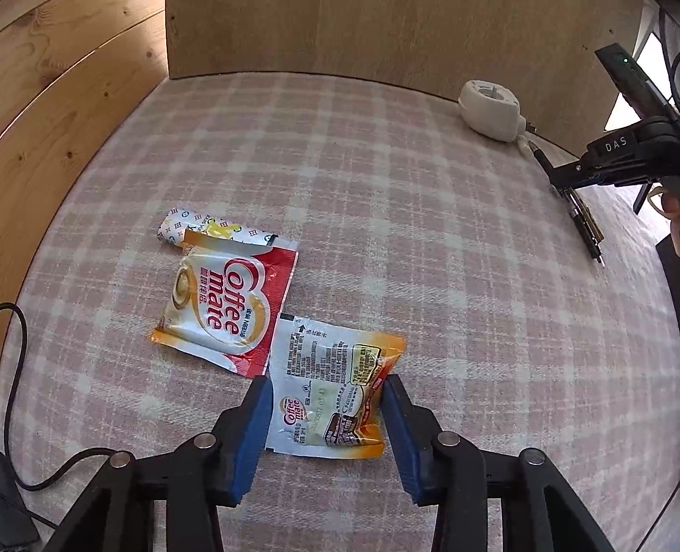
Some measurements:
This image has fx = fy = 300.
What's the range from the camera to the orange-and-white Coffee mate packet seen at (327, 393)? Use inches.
around 4.2 in

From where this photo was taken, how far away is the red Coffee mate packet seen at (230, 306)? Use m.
around 0.127 m

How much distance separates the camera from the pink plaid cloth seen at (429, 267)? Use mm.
around 162 mm

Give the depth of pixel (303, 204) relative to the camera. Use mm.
around 173 mm

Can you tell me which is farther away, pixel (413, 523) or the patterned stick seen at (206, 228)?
the patterned stick seen at (206, 228)

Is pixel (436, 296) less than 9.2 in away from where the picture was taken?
yes

